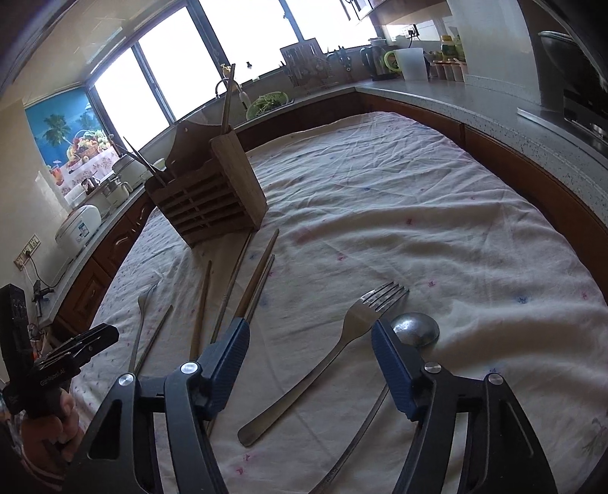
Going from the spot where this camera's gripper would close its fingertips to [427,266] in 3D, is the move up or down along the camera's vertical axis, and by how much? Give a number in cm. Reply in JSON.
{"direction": "up", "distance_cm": 3.2}

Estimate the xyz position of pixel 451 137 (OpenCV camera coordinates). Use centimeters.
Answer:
(31.6, -27.3, 39.5)

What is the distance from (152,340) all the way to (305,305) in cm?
20.7

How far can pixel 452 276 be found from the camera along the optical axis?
0.537ft

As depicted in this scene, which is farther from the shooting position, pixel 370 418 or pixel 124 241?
pixel 124 241

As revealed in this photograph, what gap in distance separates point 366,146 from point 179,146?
0.332 meters

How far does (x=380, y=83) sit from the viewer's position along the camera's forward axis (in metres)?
0.870

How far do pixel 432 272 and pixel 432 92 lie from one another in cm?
60.9

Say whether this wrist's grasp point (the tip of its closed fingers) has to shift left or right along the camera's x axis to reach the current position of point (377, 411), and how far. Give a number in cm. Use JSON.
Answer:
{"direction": "right", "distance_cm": 4.1}

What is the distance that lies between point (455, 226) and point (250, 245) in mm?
241

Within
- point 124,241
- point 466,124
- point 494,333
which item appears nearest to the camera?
point 494,333

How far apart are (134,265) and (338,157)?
49.6 cm

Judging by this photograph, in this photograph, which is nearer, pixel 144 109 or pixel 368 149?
pixel 368 149

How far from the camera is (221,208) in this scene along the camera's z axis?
0.298 m

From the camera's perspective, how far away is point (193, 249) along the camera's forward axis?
13.84 inches

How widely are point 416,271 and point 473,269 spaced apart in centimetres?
5.1

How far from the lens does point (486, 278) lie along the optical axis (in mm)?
147

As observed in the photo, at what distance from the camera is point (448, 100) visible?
1.183 ft

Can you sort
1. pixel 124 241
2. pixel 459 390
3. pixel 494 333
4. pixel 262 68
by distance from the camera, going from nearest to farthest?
pixel 459 390 < pixel 494 333 < pixel 124 241 < pixel 262 68

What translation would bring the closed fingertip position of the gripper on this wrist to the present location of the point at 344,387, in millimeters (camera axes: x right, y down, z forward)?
(23, 48, 9)

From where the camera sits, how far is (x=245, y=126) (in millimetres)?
1122

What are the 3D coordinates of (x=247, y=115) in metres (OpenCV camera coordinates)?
(-0.408, -0.962, 1.300)

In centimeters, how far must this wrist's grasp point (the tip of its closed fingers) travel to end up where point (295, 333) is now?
5.9

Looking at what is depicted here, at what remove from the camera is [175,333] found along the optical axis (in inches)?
9.08

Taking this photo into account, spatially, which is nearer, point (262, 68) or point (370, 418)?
point (370, 418)

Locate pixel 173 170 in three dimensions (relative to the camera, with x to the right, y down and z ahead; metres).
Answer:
(-0.180, -0.120, 0.257)

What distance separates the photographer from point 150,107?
145.7 centimetres
